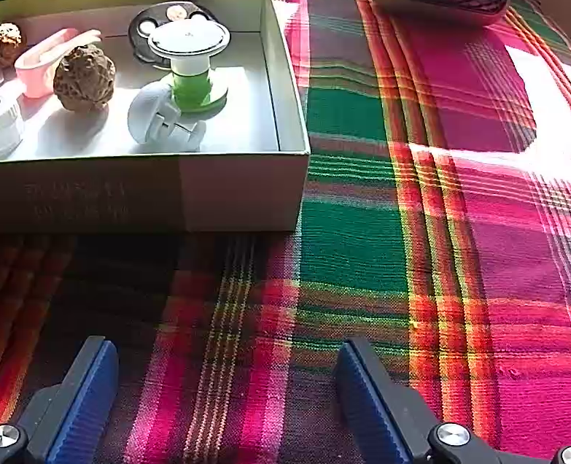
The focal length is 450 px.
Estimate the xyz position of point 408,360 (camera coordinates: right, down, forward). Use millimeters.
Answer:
(38, 39, 130)

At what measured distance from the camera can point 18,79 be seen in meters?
0.198

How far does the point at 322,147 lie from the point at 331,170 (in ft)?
0.047

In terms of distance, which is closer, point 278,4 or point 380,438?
point 380,438

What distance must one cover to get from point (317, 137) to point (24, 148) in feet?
0.418

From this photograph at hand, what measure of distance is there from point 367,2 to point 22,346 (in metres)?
0.309

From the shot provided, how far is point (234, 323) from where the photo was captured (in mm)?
131

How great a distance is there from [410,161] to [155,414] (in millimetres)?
140

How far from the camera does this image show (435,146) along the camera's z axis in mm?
196

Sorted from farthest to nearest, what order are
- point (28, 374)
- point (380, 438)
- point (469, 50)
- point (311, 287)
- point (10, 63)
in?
point (469, 50)
point (10, 63)
point (311, 287)
point (28, 374)
point (380, 438)

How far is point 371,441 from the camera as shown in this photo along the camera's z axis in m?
0.090

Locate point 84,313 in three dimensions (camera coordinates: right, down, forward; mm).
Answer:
(-61, 25, 127)

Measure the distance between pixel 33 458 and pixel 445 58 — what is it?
284 mm

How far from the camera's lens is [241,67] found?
21.5cm

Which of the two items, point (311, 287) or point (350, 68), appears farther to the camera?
point (350, 68)

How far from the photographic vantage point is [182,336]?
0.127m

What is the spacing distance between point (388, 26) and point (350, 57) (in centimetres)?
6.4

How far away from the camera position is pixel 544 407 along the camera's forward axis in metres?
0.122

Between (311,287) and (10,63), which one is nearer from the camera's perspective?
(311,287)

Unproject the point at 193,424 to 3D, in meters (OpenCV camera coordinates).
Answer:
(-0.024, 0.052, 0.111)

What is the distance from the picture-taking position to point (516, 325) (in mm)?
141

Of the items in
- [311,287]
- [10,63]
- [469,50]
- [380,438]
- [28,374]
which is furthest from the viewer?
[469,50]

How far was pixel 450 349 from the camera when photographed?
133mm
